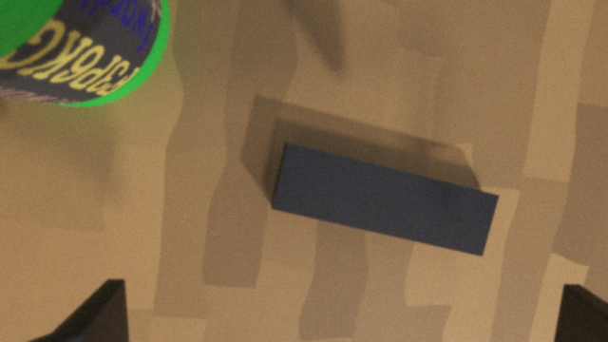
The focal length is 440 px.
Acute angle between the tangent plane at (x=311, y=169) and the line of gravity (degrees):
90
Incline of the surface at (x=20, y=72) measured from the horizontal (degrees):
90
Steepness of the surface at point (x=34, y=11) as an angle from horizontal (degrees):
90
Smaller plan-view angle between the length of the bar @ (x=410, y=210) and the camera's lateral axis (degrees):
14
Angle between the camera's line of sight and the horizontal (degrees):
81
